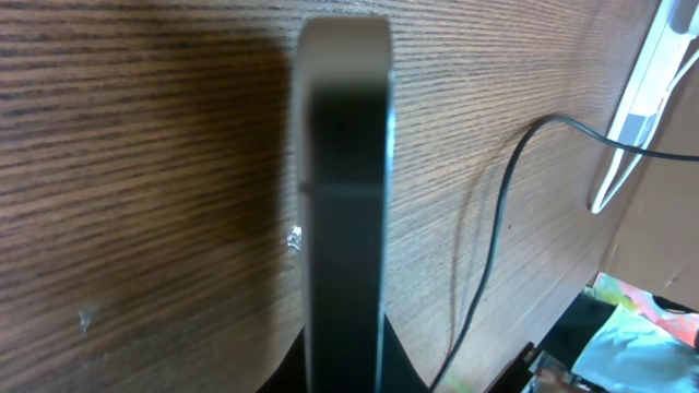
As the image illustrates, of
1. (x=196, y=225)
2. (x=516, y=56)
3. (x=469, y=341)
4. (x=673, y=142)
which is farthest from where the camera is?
(x=673, y=142)

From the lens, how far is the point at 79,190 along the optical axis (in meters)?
0.07

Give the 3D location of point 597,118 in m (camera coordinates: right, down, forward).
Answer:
(0.216, -0.069, 0.306)

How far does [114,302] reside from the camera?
0.278 ft

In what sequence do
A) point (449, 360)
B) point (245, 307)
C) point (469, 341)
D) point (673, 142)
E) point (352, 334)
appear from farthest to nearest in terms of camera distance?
point (673, 142) → point (469, 341) → point (449, 360) → point (245, 307) → point (352, 334)

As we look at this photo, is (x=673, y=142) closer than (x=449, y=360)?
No

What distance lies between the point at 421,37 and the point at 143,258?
0.11m

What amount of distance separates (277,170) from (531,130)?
0.577 ft

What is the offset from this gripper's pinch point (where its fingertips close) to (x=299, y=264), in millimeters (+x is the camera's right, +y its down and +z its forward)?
(-17, -10, 28)

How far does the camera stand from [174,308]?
96 millimetres

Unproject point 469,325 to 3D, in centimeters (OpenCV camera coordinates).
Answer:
(9.3, 10.1, 27.8)

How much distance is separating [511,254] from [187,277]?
0.855ft

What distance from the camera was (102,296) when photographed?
0.270 feet

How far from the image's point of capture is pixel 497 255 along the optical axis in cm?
26.2

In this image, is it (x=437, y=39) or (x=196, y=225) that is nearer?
(x=196, y=225)

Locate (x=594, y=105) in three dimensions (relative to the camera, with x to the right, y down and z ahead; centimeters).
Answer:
(20.0, -7.6, 28.8)

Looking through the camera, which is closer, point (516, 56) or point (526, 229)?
point (516, 56)

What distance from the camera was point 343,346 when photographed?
0.201ft

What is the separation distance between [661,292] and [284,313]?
2.890ft

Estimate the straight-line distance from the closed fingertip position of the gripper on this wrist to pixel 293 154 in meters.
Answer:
0.05

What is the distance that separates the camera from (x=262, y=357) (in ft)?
0.42

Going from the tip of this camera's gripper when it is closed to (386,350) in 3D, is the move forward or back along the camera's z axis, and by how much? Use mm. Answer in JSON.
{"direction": "back", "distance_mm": 29}

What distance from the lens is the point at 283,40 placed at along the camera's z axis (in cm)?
9.0

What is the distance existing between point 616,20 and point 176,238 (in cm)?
31.2

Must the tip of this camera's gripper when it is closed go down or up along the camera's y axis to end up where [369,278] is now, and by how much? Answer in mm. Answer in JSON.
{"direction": "up", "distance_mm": 21}

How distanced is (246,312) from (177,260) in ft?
0.11

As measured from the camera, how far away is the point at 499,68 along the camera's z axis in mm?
165
